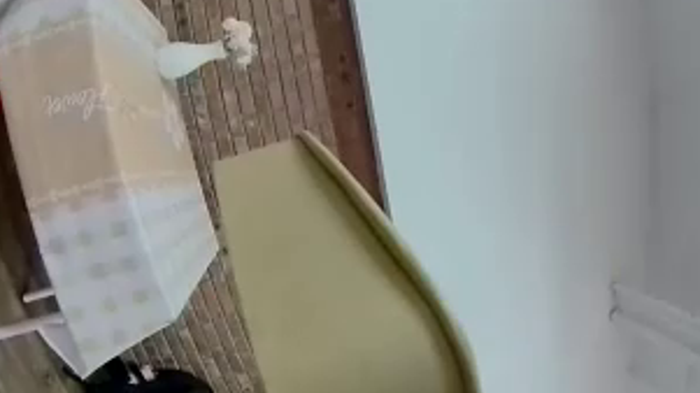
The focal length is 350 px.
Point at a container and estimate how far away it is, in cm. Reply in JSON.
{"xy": [340, 336], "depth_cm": 8.7}
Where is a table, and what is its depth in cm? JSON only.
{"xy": [94, 149], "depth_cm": 55.2}
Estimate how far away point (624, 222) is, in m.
1.88
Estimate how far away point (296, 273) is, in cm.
9.4
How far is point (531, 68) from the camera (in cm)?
145.3
